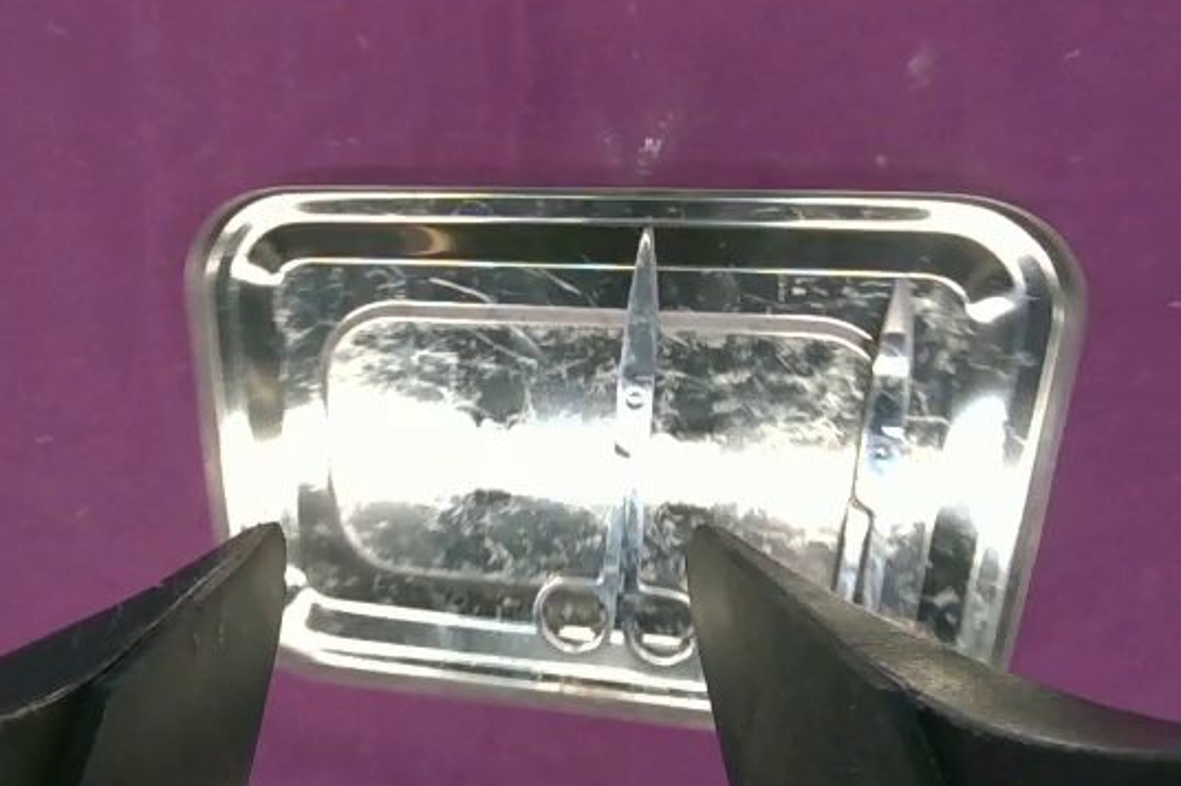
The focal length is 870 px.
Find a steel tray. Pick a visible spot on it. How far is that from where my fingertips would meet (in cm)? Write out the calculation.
Where the fingertips would meet: at (485, 545), depth ≈ 14.9 cm
Steel tray: at (410, 348), depth ≈ 26.4 cm
Forward = object depth - fingertip depth = 26.4 - 14.9 = 11.5 cm
Right of the fingertips ≈ -2.4 cm
Down from the fingertips ≈ -4.6 cm
Total distance = sqrt(forward^2 + right^2 + down^2) = sqrt(11.5^2 + (-2.4)^2 + (-4.6)^2) = 12.6 cm
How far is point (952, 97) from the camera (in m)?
0.212
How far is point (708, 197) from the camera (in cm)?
23.0
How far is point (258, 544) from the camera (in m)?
0.132
